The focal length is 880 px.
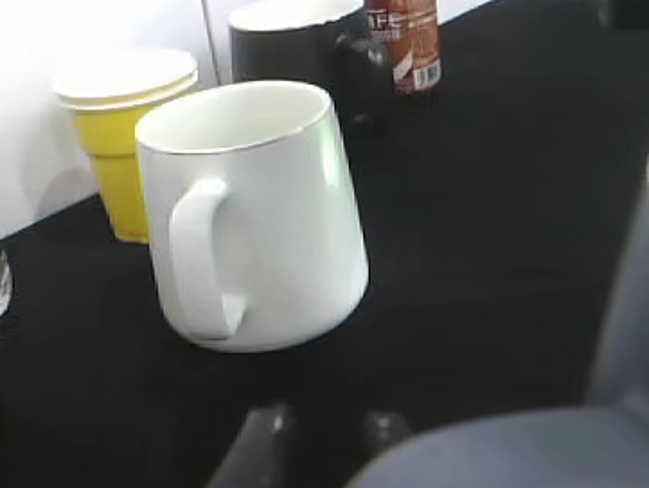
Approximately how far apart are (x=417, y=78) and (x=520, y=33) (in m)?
0.15

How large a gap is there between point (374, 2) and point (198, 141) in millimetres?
227

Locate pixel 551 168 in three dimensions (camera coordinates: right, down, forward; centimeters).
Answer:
(11.4, -3.8, 44.7)

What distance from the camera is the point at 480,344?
0.32 meters

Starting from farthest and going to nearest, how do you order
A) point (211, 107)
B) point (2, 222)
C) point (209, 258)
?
point (2, 222)
point (211, 107)
point (209, 258)

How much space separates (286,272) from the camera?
32.0 centimetres

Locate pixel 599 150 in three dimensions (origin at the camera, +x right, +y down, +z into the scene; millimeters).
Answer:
(142, -48, 460)

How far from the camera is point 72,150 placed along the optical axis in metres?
0.48

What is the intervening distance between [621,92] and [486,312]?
254mm

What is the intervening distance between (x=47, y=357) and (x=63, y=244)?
0.11 meters

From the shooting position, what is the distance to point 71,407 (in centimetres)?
31.6

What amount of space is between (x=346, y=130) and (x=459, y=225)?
10.1 centimetres

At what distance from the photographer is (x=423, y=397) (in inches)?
11.62

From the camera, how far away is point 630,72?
1.832 feet

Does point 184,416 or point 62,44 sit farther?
point 62,44

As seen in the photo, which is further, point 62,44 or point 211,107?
point 62,44

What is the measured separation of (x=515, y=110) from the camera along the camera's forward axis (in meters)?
0.53

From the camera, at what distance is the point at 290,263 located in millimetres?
319

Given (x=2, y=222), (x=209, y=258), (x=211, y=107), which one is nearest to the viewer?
(x=209, y=258)

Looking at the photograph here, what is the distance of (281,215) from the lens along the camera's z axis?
31.3 centimetres

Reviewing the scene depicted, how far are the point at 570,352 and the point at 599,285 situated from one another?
0.05 meters

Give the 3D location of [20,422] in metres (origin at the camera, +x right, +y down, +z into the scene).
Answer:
(-0.107, 0.063, 0.311)

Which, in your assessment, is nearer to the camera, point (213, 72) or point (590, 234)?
point (590, 234)
